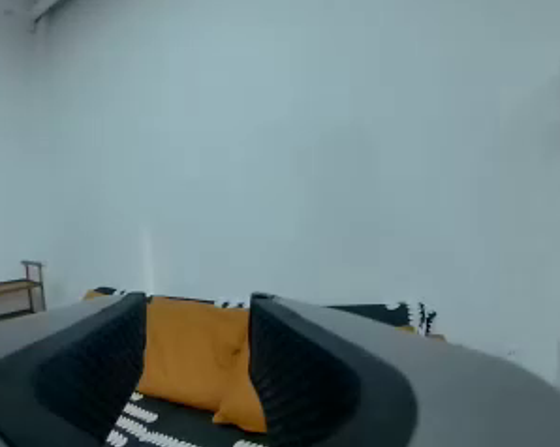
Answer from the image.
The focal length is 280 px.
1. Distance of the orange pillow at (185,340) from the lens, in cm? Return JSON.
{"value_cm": 101}
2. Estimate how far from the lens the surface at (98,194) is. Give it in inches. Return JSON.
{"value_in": 54}
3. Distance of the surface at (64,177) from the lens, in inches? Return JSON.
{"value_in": 58}
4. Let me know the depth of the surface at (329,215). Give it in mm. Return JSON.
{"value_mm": 1076}
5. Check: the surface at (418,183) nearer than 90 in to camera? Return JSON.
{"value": true}
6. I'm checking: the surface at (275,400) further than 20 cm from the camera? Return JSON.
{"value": false}
